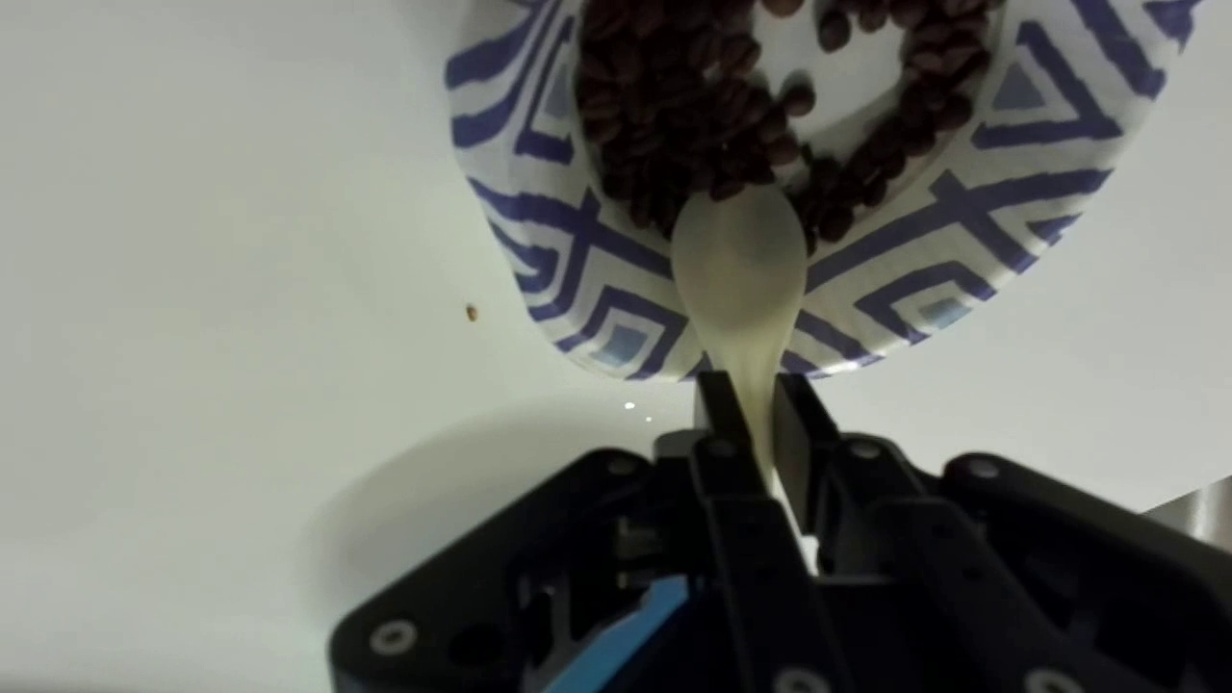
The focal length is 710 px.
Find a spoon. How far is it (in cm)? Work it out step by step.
Position in the image: (737, 242)
Edges: (728, 199), (773, 449)
Size in the image = sqrt((773 - 728)^2 + (449 - 199)^2) = 254 px
True size ≈ 6.6 cm
Depth = focal length * true size / size in the image = 710 * 6.6 / 254 = 18.4 cm
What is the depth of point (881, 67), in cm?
17.3
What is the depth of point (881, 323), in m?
0.190
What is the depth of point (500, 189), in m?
0.139
